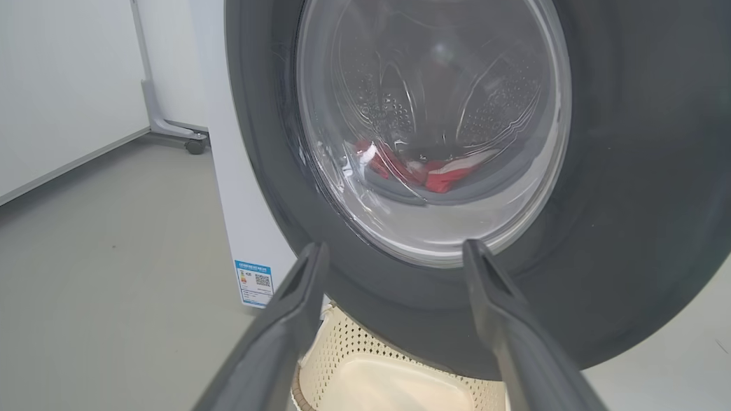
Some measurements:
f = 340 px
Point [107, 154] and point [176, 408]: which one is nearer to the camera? point [176, 408]
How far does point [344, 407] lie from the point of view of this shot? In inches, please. 20.8
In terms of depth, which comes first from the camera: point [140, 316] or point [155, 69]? point [140, 316]
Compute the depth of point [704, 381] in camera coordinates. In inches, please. 23.3
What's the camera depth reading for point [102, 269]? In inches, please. 29.3
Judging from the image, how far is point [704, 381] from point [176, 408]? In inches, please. 37.5
